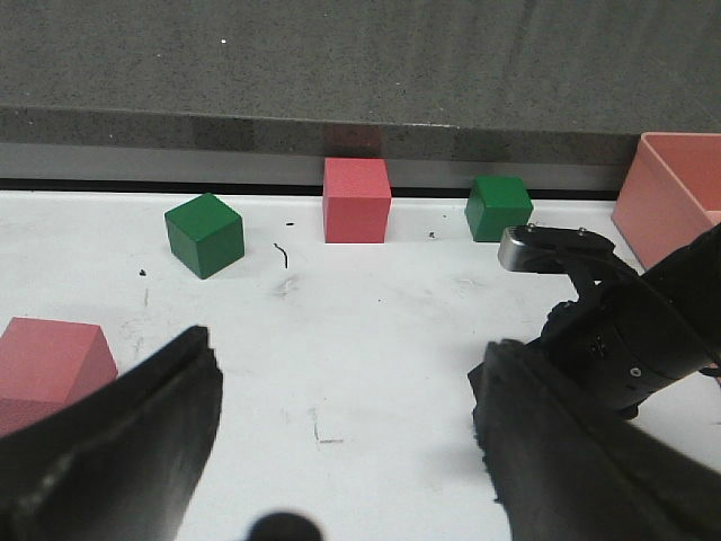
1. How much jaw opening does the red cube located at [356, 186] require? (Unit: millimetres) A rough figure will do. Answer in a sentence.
The span of the red cube located at [356, 186] from edge to edge is 61mm.
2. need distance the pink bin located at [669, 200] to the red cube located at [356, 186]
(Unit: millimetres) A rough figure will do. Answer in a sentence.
A straight line from the pink bin located at [669, 200] to the red cube located at [356, 186] would be 288mm long.
